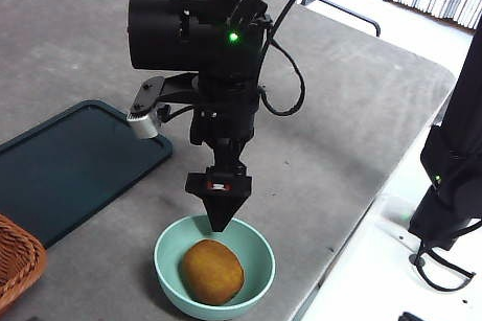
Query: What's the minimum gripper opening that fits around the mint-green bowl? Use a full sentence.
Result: Side to side, the width of the mint-green bowl is about 11.7 centimetres.
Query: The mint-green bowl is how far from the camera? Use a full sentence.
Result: The depth of the mint-green bowl is 49.8 centimetres.
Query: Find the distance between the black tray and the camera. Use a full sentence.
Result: The black tray lies at roughly 58.0 centimetres from the camera.
